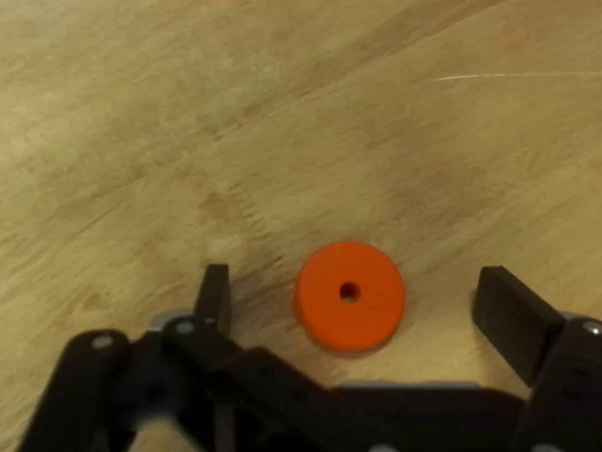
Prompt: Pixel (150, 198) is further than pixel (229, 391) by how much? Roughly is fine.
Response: 8 centimetres

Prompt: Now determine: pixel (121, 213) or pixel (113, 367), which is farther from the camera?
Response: pixel (121, 213)

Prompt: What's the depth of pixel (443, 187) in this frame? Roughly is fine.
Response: 18 centimetres

